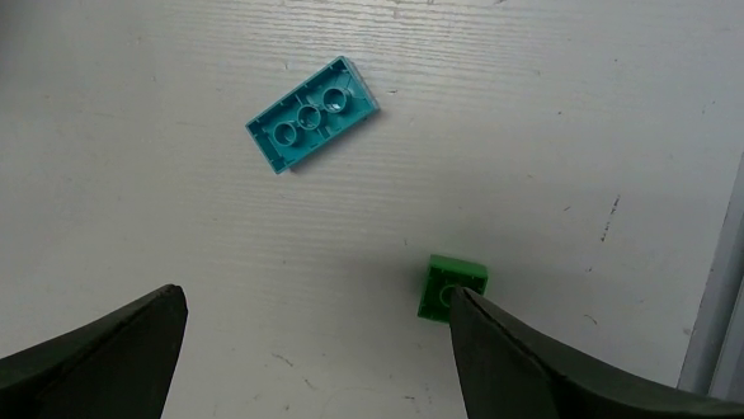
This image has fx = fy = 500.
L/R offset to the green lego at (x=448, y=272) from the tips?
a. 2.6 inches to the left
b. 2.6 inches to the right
b. 2.6 inches to the right
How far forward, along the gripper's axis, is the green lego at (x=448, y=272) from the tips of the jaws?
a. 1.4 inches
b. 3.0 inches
b. 3.0 inches
